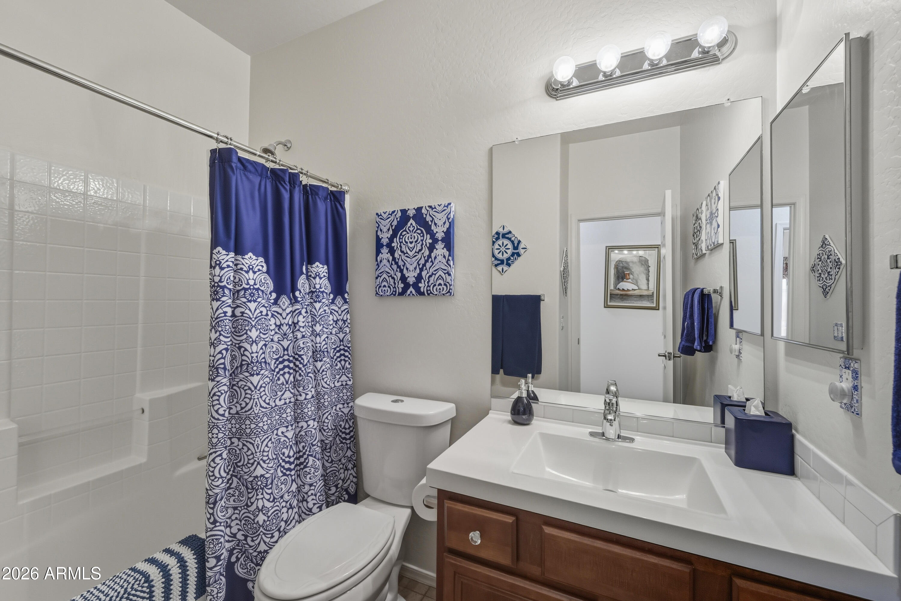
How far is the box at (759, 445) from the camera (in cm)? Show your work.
Opposite edges: (725, 441), (793, 441)
Actual size ≈ 20.6 cm
Size in pixels = 793 − 725 = 68 px
Focal length ≈ 350 px
Distance from the camera = focal length × actual size / size in pixels = 350 × 20.6 / 68 = 106.0 cm
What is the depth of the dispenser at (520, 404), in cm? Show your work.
Opposite edges: (519, 381), (529, 424)
Actual size ≈ 17.5 cm
Size in pixels = √((529 − 519)² + (424 − 381)²) = 44 px
Distance from the camera = focal length × actual size / size in pixels = 350 × 17.5 / 44 = 139.2 cm
